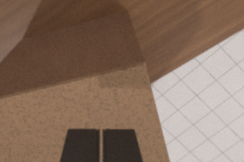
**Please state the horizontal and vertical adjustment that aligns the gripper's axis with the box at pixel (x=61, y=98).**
Approximately 1.5 cm left and 0.3 cm up.

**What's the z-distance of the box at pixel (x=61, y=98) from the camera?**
10.9 cm, roughly.

